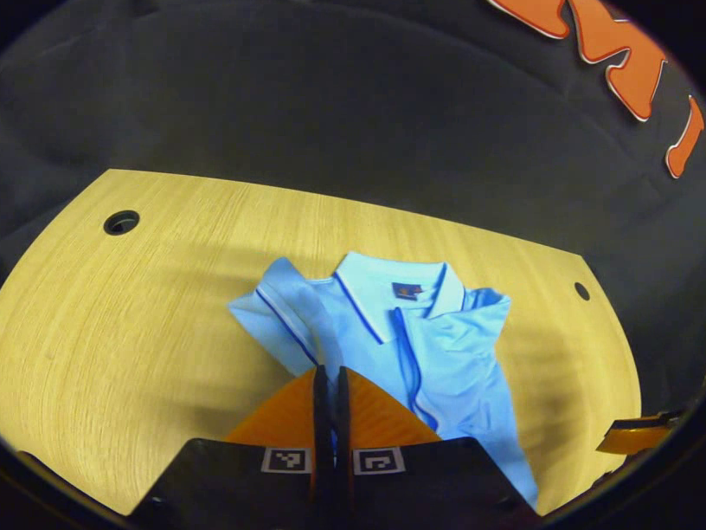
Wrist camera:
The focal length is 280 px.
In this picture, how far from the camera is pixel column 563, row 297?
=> I'd say 42.1 centimetres.
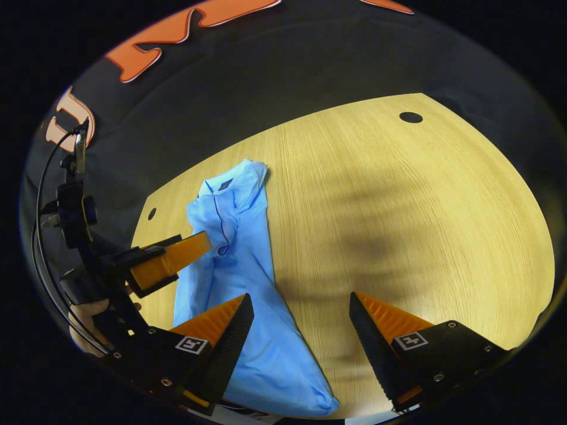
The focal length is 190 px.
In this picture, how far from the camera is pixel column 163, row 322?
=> I'd say 29.5 centimetres.
